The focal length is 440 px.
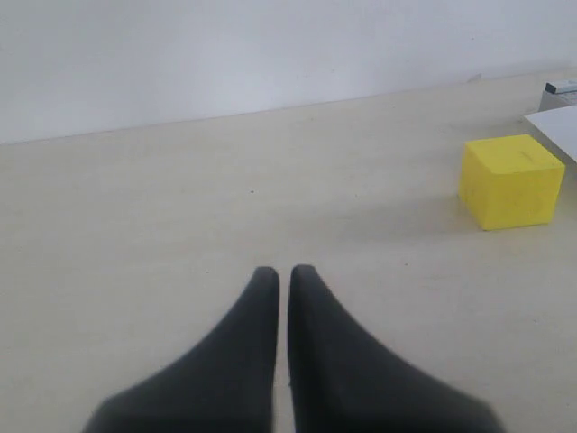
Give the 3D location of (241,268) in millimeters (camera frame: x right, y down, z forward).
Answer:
(-39, 62, 385)

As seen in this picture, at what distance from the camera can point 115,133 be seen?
2.116 feet

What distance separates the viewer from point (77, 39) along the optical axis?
1.879ft

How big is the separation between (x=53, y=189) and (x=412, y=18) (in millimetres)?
515

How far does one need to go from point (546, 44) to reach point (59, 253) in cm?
70.9

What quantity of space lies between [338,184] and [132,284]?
23.1 cm

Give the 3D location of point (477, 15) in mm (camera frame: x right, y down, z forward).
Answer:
(268, -253, 629)

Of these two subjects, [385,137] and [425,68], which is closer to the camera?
[385,137]

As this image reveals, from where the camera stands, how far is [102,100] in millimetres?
625

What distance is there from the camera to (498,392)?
27.3 cm

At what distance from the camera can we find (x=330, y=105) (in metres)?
0.668

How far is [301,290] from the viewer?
100 mm

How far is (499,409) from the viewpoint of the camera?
0.865 ft

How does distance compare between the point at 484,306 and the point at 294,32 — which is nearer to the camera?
the point at 484,306

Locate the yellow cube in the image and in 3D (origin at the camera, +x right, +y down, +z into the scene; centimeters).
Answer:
(511, 180), at (18.6, -1.3, 37.0)

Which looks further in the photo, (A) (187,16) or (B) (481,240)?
(A) (187,16)

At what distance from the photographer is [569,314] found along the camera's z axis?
0.315 m

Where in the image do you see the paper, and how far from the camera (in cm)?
(558, 126), 47.4 cm

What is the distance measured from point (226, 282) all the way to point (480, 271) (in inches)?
8.11
